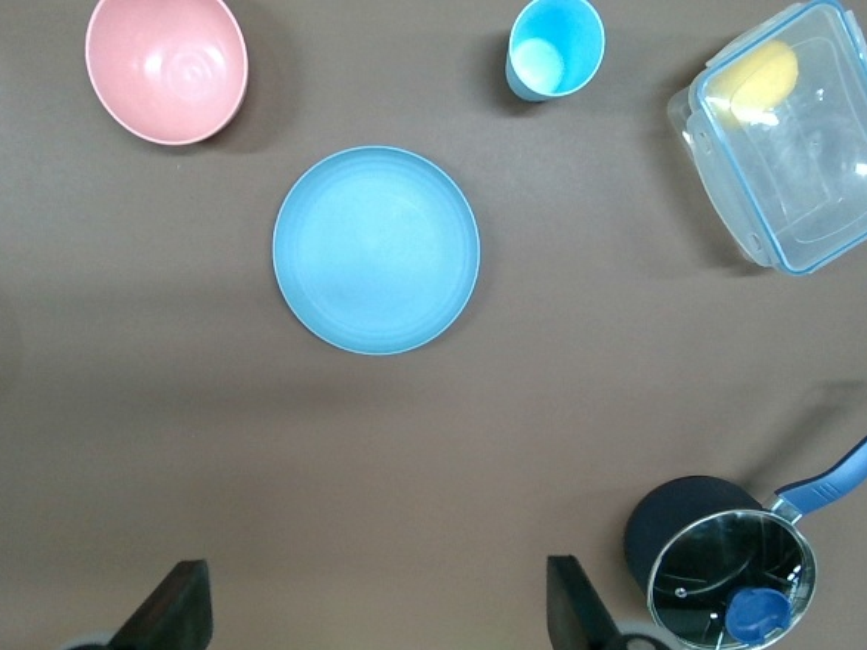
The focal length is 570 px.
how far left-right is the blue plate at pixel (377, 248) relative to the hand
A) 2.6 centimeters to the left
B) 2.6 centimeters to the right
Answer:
A)
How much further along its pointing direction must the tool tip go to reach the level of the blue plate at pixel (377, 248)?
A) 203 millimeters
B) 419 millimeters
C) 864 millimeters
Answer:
B)
